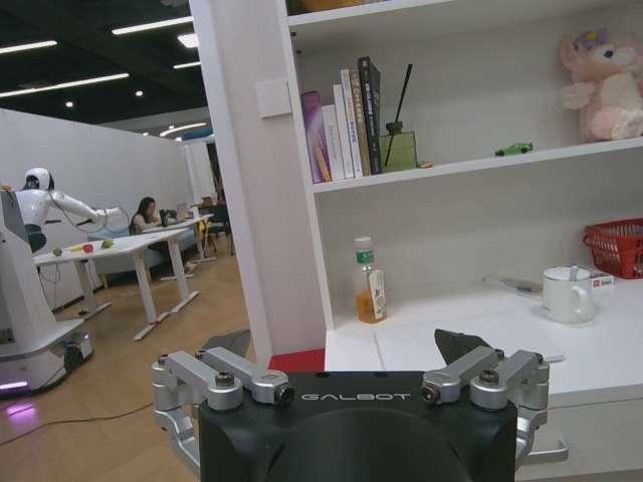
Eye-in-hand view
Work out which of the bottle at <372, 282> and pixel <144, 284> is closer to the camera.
bottle at <372, 282>
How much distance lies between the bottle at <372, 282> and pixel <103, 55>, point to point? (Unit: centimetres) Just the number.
608.2
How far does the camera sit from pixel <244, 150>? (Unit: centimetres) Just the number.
110.6
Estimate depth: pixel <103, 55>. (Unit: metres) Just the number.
5.383
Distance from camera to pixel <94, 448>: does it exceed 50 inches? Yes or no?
yes
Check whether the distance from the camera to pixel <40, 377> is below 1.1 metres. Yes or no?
no
